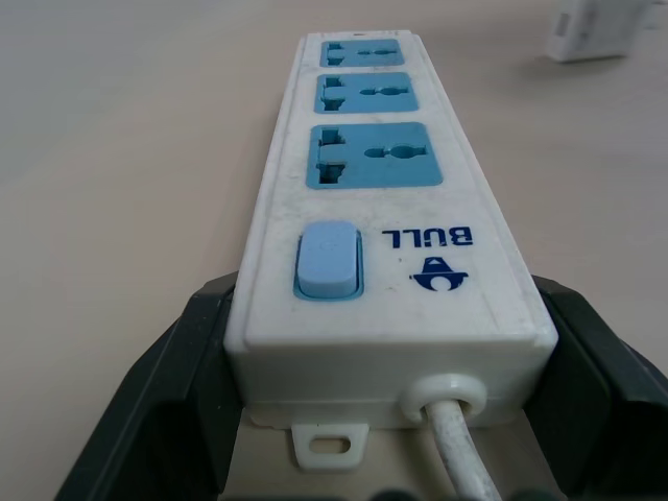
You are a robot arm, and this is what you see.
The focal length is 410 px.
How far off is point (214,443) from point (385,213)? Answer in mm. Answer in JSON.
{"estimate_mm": 54}
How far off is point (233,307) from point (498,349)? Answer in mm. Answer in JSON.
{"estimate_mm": 45}
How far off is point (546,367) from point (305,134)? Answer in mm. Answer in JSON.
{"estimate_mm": 83}
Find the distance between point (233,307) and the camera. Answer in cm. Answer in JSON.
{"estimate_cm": 7.2}
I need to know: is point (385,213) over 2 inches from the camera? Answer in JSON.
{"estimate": true}
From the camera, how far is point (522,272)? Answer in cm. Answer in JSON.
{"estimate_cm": 7.3}
